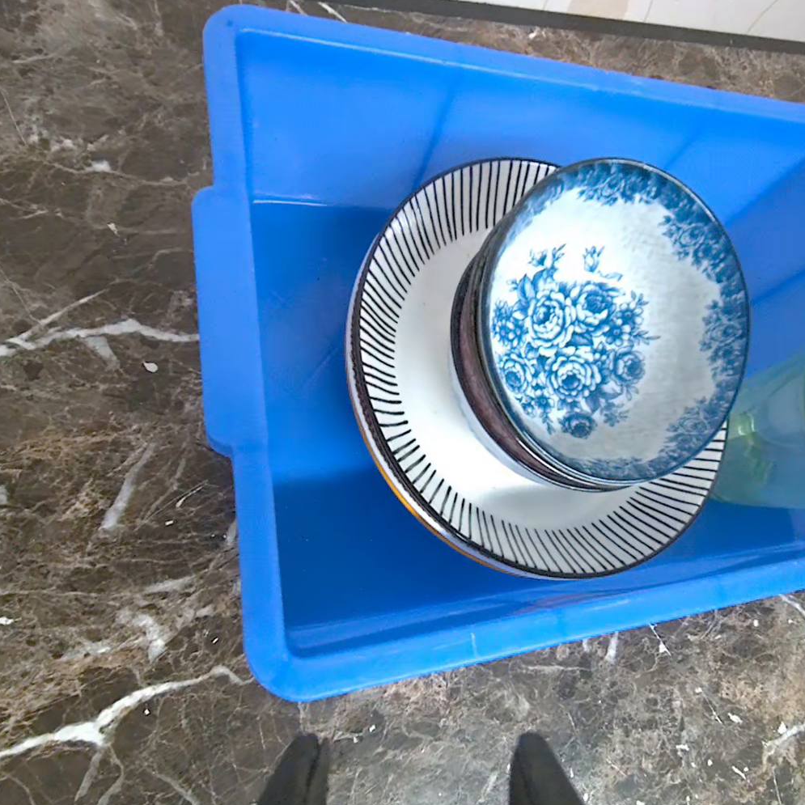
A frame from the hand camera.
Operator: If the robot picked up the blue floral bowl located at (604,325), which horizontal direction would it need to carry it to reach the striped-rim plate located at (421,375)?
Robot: left
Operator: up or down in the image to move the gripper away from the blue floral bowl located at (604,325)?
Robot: down
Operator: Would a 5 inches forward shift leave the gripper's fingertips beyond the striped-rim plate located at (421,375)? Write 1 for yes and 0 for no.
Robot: 0
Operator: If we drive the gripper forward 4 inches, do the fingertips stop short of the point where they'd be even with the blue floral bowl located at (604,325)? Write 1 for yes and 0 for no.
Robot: 1
